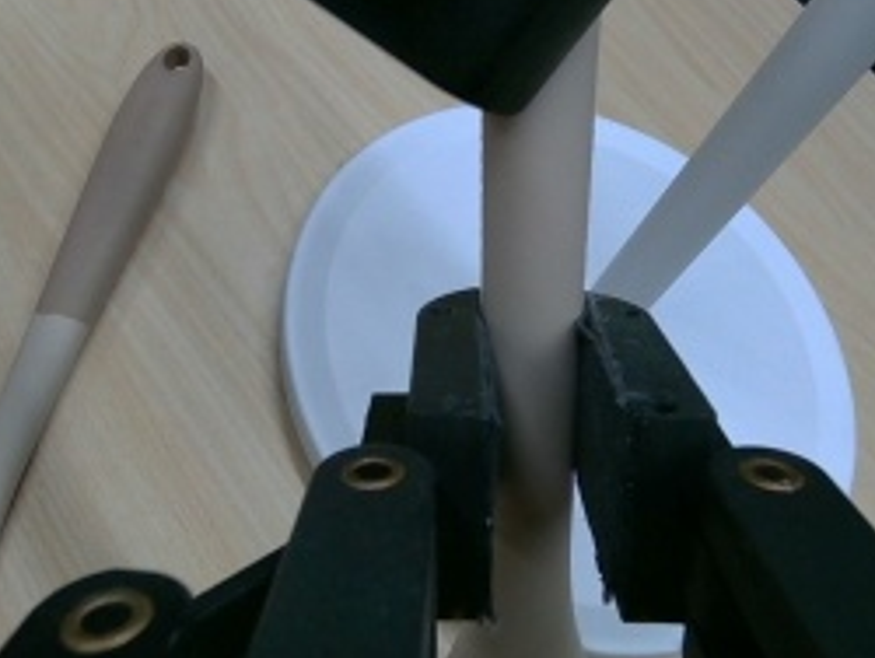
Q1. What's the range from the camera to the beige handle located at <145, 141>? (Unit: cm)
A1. 25 centimetres

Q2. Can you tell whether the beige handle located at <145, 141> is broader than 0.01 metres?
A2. yes

